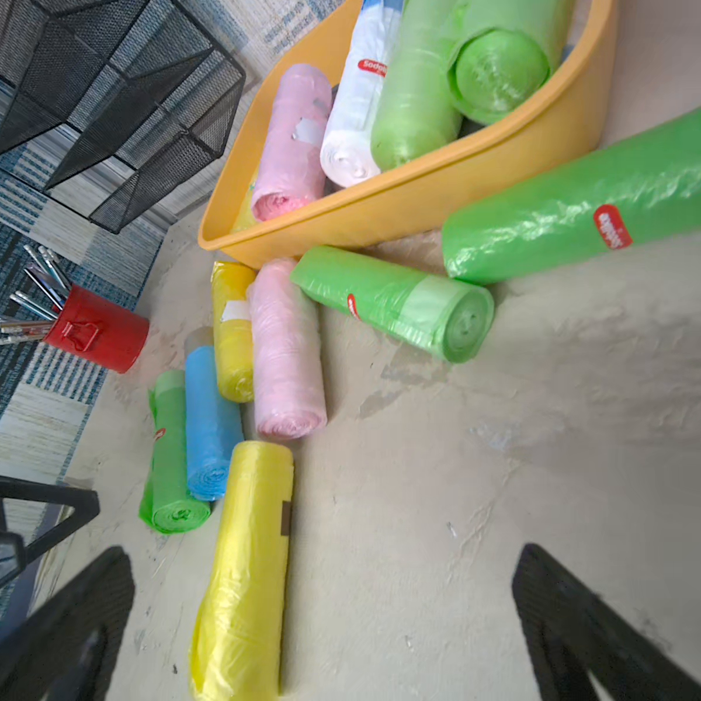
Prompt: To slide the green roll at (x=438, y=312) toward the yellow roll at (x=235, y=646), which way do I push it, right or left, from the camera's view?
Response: left

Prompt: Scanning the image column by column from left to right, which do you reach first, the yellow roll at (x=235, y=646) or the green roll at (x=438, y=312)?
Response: the yellow roll

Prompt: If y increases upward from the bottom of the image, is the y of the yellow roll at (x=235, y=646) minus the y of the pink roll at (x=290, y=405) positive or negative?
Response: negative

